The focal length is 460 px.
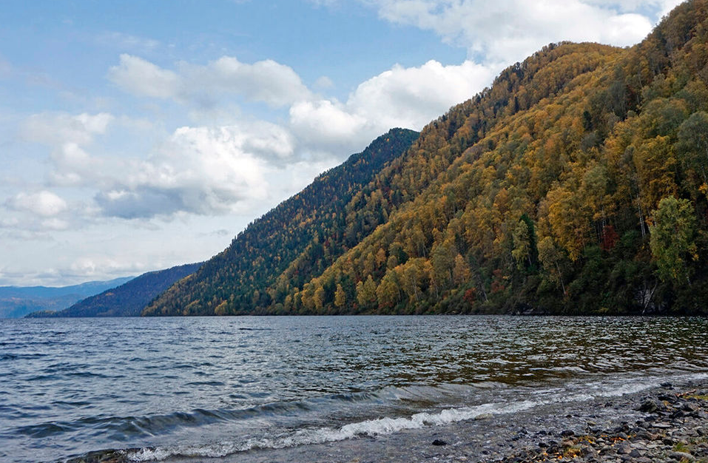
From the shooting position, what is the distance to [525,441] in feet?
45.2

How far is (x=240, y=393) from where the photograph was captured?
2385 cm

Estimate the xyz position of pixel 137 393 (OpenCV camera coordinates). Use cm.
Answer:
(-1153, 864, 2384)

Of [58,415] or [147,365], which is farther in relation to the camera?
[147,365]

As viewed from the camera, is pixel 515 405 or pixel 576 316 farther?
pixel 576 316

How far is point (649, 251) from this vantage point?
76727mm

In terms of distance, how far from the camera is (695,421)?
14.4 meters

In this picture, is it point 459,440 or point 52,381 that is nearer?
point 459,440

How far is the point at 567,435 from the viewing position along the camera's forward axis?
46.0ft

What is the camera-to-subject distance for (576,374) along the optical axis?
26290mm

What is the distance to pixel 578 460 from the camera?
1124cm

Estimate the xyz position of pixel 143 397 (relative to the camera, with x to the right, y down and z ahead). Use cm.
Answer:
(-1068, 845, 2280)

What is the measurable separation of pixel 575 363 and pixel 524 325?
3776cm

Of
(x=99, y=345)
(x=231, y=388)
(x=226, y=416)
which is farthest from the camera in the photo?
(x=99, y=345)

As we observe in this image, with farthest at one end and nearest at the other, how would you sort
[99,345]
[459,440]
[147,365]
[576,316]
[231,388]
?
[576,316]
[99,345]
[147,365]
[231,388]
[459,440]

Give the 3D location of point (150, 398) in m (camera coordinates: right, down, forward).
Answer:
(-10.25, 8.41, 22.60)

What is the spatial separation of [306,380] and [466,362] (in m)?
11.6

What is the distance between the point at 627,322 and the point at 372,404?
52.7m

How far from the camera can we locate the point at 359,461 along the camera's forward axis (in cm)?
1298

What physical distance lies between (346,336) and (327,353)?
20828 mm

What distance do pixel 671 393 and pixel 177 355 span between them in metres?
39.4

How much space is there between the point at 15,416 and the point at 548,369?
27586 mm

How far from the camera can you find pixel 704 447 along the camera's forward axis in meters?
11.4
